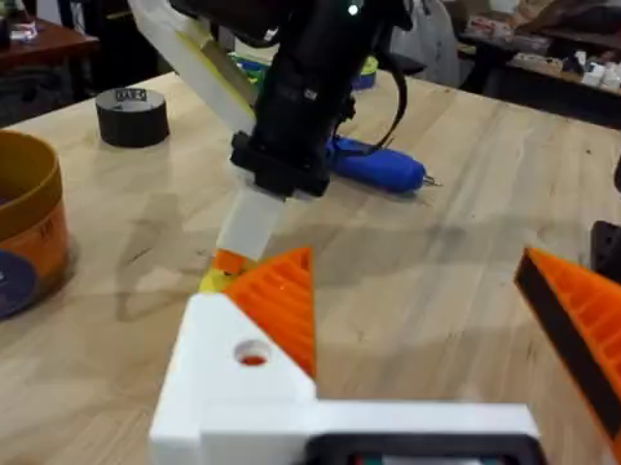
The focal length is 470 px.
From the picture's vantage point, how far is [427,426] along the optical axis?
0.098 m

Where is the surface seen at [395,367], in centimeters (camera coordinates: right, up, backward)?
(6.5, -10.3, -35.9)

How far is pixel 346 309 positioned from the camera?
404 mm

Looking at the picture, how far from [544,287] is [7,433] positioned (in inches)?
12.19

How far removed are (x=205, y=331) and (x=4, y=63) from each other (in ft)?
4.265

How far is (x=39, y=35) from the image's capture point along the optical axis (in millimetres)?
1279

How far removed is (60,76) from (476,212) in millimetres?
3396

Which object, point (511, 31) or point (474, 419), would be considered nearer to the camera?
point (474, 419)

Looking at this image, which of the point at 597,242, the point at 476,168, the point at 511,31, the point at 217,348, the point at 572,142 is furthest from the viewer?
the point at 511,31

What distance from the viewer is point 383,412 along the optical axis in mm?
101

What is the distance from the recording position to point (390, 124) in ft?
2.481

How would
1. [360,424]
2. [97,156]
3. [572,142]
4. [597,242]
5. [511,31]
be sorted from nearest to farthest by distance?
[360,424] → [597,242] → [97,156] → [572,142] → [511,31]

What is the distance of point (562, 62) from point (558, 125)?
1.052 metres

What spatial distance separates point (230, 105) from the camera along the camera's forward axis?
0.301 m

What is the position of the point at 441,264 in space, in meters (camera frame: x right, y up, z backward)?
(0.131, -0.032, -0.471)

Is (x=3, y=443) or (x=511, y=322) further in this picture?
(x=511, y=322)

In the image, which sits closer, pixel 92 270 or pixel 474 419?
pixel 474 419

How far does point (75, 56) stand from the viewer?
1.268 meters

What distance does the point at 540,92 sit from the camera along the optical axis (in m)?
1.852

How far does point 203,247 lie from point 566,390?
0.329 m

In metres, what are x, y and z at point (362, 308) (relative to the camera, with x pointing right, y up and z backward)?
(0.045, -0.066, -0.408)

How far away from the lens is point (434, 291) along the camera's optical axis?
43.6cm

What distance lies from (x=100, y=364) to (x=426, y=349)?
0.246 metres
